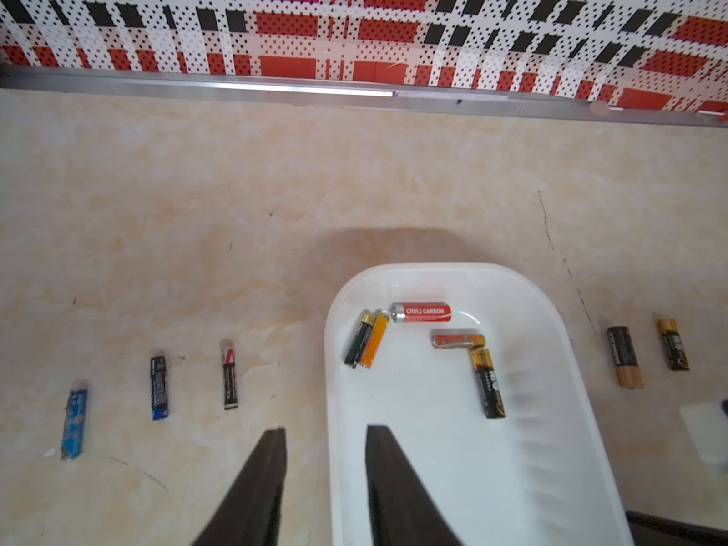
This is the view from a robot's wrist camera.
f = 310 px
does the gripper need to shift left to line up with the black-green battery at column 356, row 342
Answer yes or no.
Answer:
no
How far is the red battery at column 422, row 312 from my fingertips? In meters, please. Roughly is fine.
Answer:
0.18
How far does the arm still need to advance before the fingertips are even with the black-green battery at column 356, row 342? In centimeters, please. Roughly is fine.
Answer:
14
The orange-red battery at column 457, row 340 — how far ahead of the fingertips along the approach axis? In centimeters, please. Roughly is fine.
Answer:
14
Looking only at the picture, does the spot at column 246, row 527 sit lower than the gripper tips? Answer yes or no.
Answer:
yes
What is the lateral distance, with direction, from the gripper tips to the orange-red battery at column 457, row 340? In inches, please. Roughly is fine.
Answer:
4 right
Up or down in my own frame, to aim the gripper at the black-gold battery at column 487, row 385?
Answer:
down
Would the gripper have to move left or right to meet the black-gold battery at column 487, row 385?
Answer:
right
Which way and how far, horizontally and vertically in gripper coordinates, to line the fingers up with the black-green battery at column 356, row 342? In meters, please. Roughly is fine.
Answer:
0.03 right and 0.07 down
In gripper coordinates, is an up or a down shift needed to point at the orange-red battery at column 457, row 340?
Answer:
down
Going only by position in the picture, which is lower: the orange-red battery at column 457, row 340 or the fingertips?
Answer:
the fingertips
